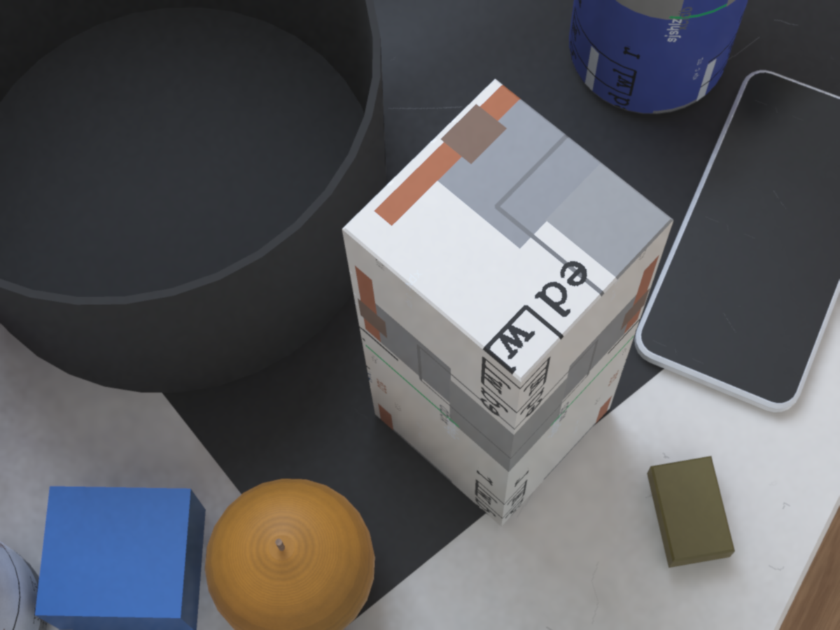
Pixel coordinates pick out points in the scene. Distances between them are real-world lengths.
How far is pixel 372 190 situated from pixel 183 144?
0.384 ft

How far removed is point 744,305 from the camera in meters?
0.63

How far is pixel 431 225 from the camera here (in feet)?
1.45

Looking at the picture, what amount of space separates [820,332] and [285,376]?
0.756 ft

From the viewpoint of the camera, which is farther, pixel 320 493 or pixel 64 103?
pixel 64 103

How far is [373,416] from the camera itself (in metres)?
0.63

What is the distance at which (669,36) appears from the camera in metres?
0.61

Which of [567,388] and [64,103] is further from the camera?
[64,103]

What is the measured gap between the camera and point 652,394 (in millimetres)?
630

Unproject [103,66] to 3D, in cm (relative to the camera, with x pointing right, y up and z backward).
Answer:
(-14.8, 11.7, -68.7)

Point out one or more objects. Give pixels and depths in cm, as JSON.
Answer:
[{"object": "phone", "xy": [755, 250], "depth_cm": 64.3}]

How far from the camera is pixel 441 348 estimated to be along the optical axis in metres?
0.46

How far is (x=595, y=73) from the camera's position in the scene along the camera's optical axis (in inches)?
26.02

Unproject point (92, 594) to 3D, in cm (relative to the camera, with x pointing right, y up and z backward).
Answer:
(-12.7, -10.8, -56.8)

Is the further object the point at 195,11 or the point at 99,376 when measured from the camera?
the point at 195,11

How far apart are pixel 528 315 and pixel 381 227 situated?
0.171ft

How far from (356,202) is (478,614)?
175 millimetres

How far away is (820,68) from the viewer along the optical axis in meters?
0.68
